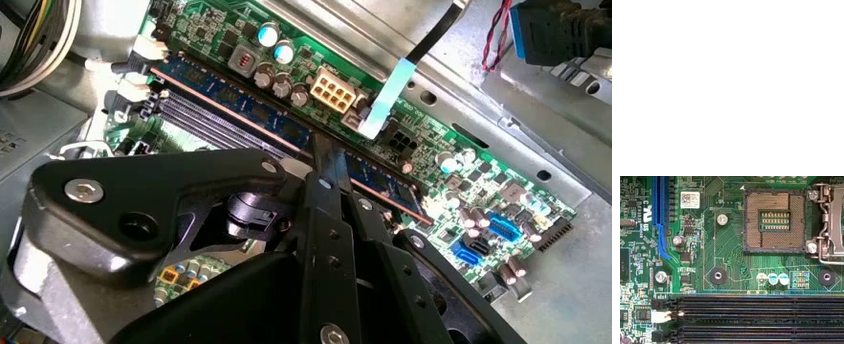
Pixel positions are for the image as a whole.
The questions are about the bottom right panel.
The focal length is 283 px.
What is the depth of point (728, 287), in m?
0.196
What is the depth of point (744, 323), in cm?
19.3
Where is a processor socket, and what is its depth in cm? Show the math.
Location: (772, 220)
Endpoints: (773, 252), (774, 190)
Apparent size = sqrt((774 - 773)^2 + (252 - 190)^2) = 62 px
True size ≈ 4.2 cm
Depth = focal length * true size / apparent size = 283 * 4.2 / 62 = 19.2 cm
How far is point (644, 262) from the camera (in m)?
0.194
